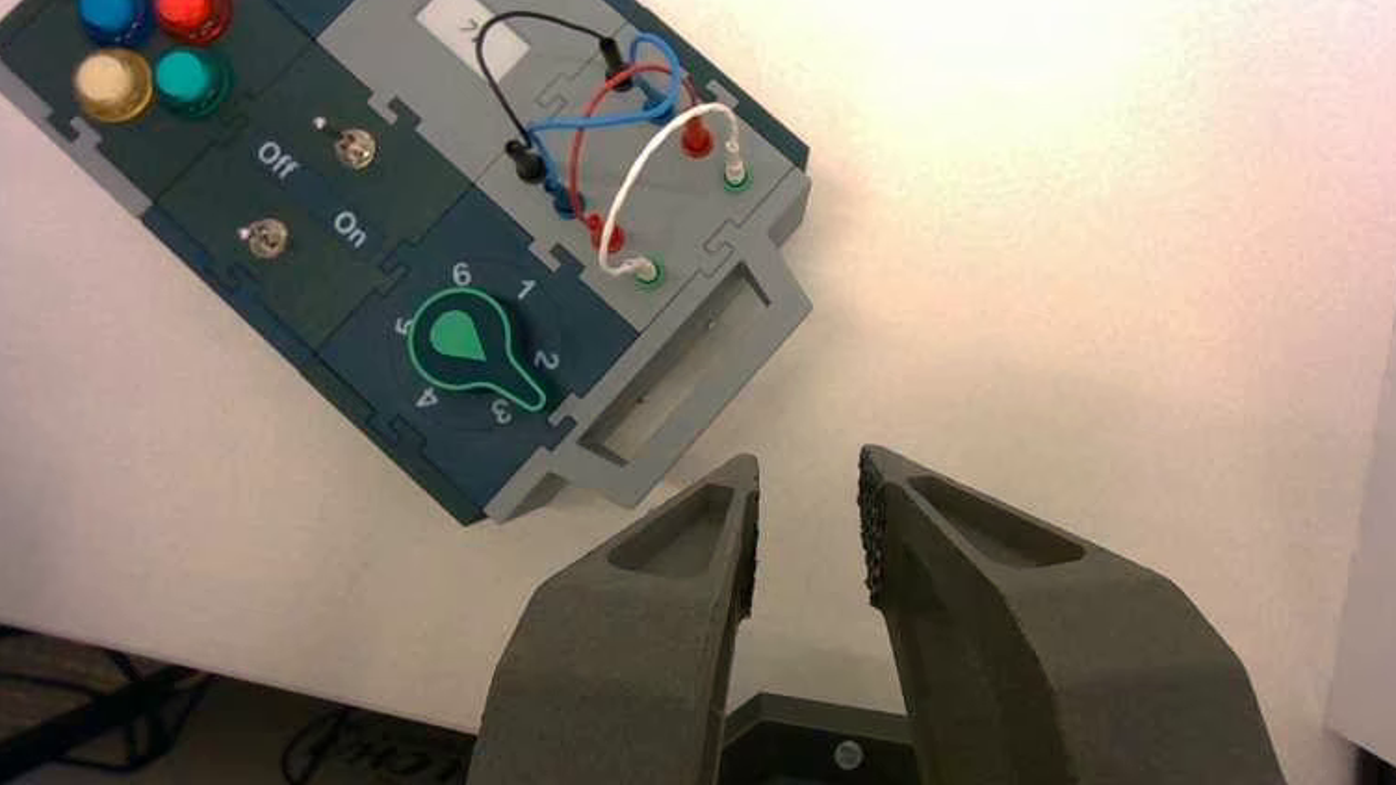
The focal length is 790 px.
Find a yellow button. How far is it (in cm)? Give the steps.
Position in the image: (116, 71)
Edge pixels: (113, 49), (113, 121)
Apparent size = 121 − 49 = 72 px
True size ≈ 3.1 cm
Depth = focal length × true size / apparent size = 790 × 3.1 / 72 = 34.0 cm
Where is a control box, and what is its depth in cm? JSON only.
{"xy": [240, 47], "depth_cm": 34.8}
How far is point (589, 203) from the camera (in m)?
0.342
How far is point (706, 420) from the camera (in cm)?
33.3
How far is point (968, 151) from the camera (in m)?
0.430
